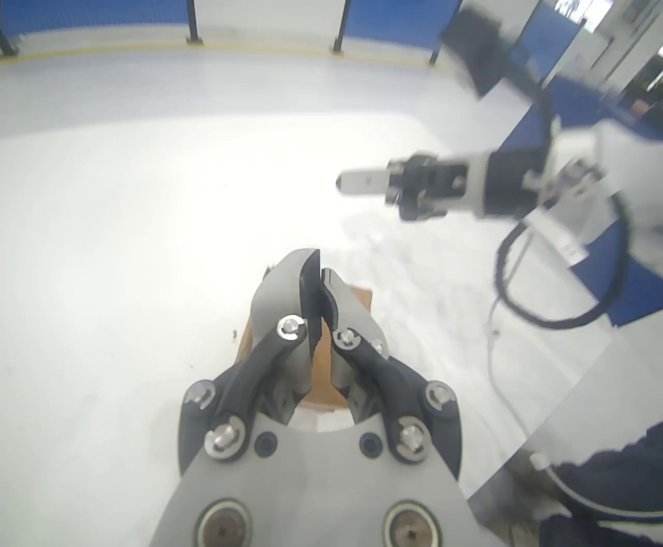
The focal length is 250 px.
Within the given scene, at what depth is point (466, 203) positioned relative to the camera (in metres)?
0.187

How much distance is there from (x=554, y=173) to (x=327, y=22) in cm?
340.9

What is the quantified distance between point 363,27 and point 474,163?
137.78 inches

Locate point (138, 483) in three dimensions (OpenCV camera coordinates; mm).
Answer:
(-130, 148, 160)

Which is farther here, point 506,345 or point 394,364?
point 506,345

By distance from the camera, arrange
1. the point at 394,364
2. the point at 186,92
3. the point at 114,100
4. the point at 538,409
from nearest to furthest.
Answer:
the point at 394,364 → the point at 538,409 → the point at 114,100 → the point at 186,92

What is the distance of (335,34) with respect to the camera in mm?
2544

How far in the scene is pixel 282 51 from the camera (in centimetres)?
249.2

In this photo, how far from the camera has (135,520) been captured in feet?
0.488

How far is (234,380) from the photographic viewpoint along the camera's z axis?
0.236 feet

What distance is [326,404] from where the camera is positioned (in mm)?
203

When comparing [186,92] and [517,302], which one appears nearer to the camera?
[517,302]

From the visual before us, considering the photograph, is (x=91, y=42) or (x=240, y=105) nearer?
(x=240, y=105)

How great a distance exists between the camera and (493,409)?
24.2cm

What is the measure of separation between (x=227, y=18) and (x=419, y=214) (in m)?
3.257

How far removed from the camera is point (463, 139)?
2105 mm

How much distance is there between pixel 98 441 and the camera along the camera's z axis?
0.550 feet

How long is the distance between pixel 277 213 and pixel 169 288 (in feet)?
0.519

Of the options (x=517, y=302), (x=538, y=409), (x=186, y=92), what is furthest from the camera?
(x=186, y=92)

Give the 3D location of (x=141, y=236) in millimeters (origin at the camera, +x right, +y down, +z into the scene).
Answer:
(-200, -40, 268)

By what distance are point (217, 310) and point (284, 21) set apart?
3.315m

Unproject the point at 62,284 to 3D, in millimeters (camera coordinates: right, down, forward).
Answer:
(-249, 11, 223)

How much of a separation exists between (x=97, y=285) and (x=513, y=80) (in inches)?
15.36
